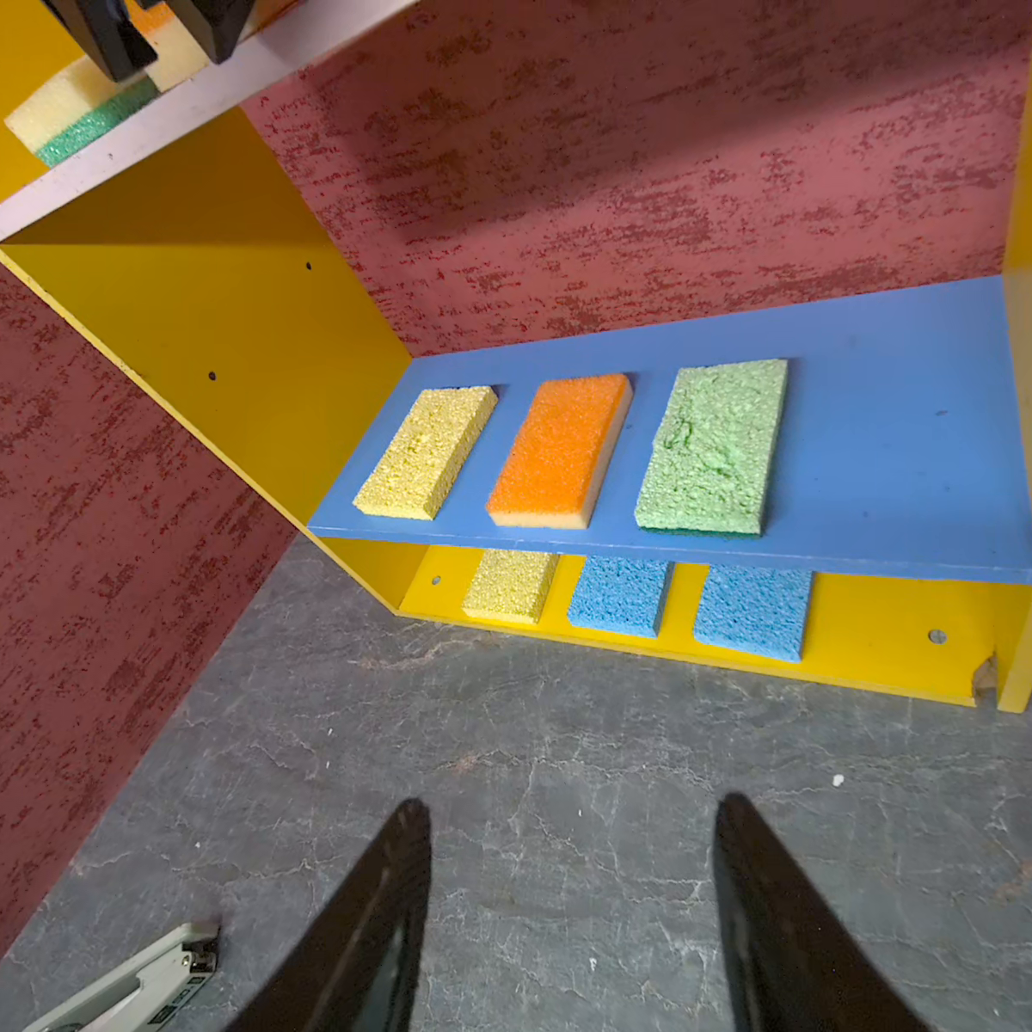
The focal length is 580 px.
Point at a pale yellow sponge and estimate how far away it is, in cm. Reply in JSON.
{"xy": [415, 475], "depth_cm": 44.4}
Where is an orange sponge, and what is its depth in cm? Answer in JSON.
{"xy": [553, 475], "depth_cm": 37.7}
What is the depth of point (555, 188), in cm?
47.6
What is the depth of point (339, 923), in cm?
6.8
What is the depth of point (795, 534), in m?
0.305
